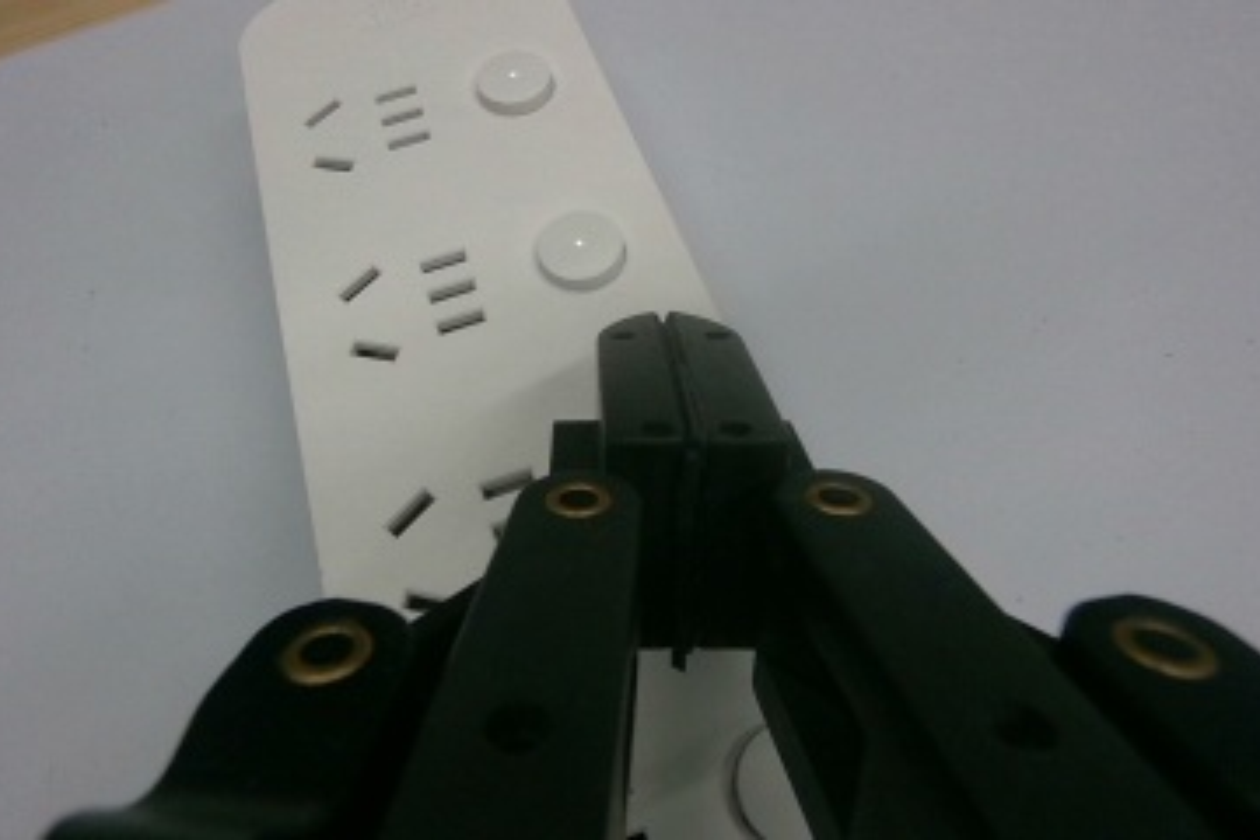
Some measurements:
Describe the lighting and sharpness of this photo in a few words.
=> Dim lighting, slightly soft and grainy
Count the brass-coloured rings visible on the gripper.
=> Four brass-coloured rings
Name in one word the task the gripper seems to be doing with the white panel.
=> Pressing
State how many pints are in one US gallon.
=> There are eight pints in one US gallon.
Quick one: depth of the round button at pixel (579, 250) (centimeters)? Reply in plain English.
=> 12.4 cm from the camera.
